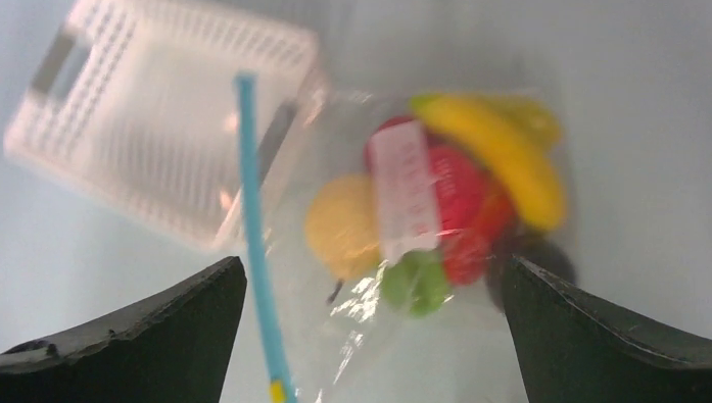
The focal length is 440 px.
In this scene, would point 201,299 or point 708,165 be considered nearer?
point 201,299

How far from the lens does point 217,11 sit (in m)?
0.420

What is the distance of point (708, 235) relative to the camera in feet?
1.100

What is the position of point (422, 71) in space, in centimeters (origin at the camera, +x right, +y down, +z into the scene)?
(6.7, -12.9, 44.0)

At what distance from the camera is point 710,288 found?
1.070ft

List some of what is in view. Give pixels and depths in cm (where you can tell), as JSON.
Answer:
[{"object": "yellow lemon", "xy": [341, 225], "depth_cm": 32.3}, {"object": "zipper", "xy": [256, 246]}, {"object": "yellow banana", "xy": [497, 156], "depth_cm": 30.9}, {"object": "dark ring", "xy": [557, 260]}]

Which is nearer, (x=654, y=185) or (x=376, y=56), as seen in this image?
(x=654, y=185)

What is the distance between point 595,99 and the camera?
0.386 m

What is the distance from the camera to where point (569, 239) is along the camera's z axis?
364mm

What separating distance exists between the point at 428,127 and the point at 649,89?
21.1cm

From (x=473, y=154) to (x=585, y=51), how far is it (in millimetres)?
187

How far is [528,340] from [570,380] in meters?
0.027

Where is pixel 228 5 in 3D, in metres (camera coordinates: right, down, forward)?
(-0.150, -0.231, 0.531)

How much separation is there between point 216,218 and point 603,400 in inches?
16.80

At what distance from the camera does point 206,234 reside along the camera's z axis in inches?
15.82

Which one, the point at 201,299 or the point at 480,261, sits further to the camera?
the point at 480,261

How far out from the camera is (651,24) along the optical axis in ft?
1.272

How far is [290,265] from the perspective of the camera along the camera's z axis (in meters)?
0.429
